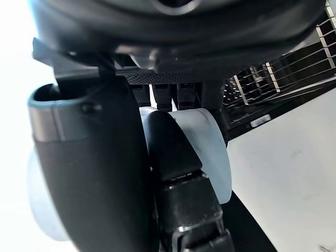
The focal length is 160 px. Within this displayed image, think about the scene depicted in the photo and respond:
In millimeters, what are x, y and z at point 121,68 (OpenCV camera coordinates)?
(-22, -27, 72)

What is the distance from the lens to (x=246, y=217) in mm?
105

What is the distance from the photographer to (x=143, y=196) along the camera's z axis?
0.208 feet

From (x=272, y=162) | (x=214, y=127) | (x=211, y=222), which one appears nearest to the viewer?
(x=211, y=222)

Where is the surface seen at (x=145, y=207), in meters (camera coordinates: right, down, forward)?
(-0.011, 0.034, 0.067)

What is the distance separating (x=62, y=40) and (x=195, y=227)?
0.256ft

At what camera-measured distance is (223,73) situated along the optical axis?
77 millimetres

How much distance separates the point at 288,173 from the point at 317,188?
10.7cm

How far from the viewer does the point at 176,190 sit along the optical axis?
0.223 feet

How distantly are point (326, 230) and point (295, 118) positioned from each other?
32.4 cm

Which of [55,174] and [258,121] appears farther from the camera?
[258,121]

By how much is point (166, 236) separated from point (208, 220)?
0.067 feet

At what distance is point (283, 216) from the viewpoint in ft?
1.29

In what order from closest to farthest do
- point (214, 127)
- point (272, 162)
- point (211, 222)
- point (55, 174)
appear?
point (55, 174) → point (211, 222) → point (214, 127) → point (272, 162)

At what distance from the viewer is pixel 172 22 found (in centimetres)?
4.1

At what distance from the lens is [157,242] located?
7.7cm

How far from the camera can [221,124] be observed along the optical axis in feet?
0.35

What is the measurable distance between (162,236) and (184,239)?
13 mm

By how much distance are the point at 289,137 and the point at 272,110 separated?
0.285ft

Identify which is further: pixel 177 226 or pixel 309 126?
pixel 309 126

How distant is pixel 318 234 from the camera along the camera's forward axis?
0.41 m

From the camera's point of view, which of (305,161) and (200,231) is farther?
(305,161)

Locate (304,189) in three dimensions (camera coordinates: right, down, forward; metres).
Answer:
(0.355, 0.164, 0.418)
